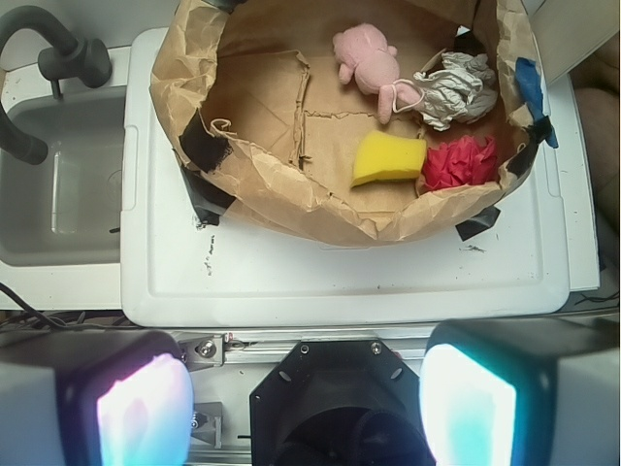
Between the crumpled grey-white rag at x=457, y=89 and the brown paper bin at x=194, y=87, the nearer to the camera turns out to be the brown paper bin.
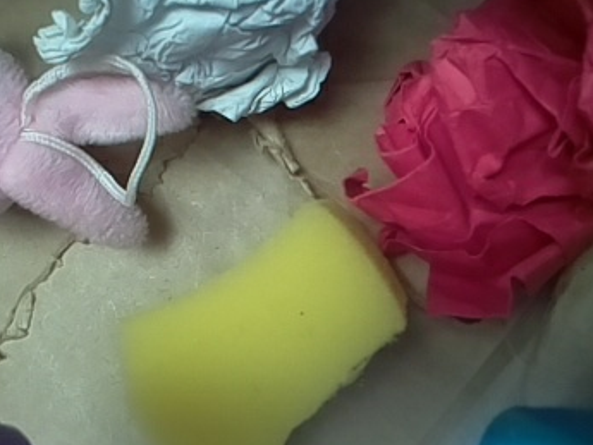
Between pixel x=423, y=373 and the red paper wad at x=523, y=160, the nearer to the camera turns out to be the red paper wad at x=523, y=160.
